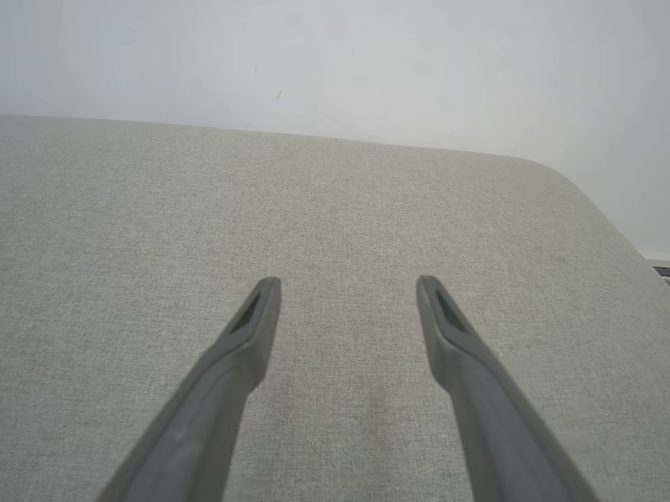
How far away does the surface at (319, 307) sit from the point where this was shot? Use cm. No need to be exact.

About 23 cm.

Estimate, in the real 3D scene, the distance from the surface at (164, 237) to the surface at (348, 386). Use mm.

About 172 mm.

